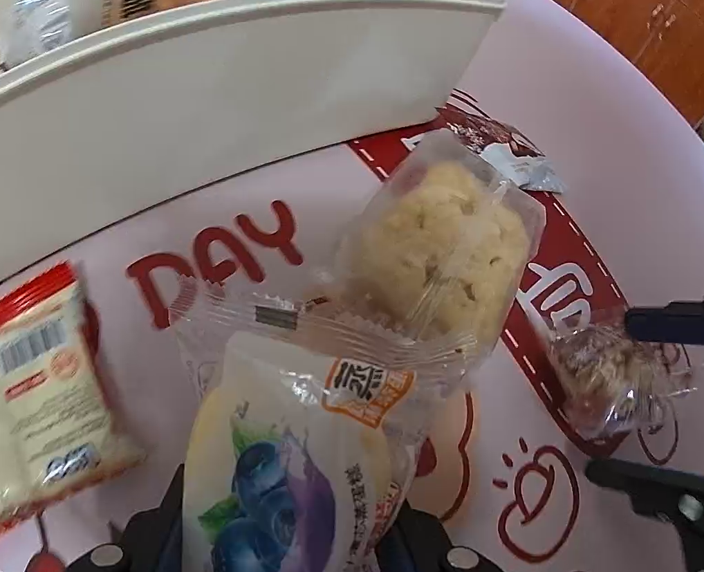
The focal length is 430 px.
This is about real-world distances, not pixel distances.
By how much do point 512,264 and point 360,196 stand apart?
0.238ft

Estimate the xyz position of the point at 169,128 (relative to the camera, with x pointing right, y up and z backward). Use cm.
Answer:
(-6.0, 5.7, -13.1)

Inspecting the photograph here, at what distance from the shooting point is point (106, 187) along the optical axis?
0.134 metres

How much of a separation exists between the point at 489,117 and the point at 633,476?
0.696 feet

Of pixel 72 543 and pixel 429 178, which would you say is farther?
pixel 429 178

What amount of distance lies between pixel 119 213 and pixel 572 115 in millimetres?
316

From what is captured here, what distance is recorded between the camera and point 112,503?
0.108m

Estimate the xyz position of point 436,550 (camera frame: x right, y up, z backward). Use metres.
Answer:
(0.020, -0.053, -0.075)

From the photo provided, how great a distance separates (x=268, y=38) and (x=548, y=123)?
222 mm

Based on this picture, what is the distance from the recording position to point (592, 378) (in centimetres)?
14.0

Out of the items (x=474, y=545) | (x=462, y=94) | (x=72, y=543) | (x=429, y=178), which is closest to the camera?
(x=72, y=543)

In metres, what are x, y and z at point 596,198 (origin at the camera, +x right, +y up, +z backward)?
(0.157, 0.062, -0.237)

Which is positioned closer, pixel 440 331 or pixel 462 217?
pixel 440 331

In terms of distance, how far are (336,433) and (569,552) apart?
0.134 m

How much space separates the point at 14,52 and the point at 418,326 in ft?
0.840

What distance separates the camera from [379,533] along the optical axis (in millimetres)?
78

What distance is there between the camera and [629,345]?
153mm

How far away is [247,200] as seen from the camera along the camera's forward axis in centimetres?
17.4

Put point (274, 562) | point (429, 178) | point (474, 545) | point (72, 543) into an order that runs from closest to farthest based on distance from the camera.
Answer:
point (274, 562), point (72, 543), point (474, 545), point (429, 178)

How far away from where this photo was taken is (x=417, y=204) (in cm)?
15.4

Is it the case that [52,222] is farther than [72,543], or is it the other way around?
[52,222]

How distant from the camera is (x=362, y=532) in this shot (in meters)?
0.071

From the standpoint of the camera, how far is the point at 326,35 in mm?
131
